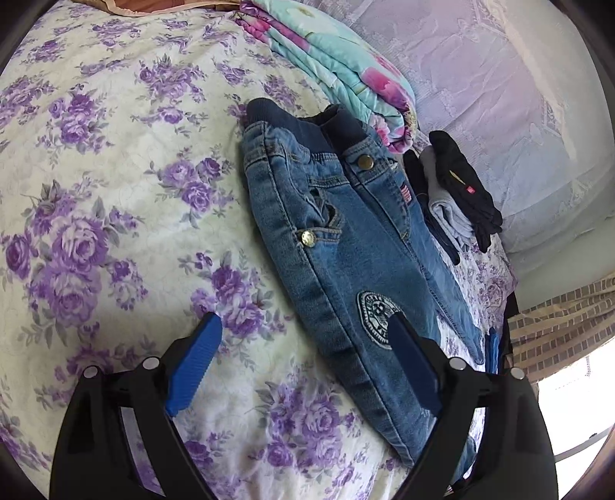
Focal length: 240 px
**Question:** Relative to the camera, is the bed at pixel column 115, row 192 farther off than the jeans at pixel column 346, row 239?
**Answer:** no

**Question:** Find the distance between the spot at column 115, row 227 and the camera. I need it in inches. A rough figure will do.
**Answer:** The spot at column 115, row 227 sits about 3 in away.

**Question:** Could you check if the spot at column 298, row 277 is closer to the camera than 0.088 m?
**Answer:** no

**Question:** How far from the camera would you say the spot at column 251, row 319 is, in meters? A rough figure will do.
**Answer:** Its depth is about 0.12 m.

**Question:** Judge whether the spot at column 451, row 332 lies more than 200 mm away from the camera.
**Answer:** yes

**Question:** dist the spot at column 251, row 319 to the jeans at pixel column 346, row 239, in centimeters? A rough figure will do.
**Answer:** They're about 10 cm apart.

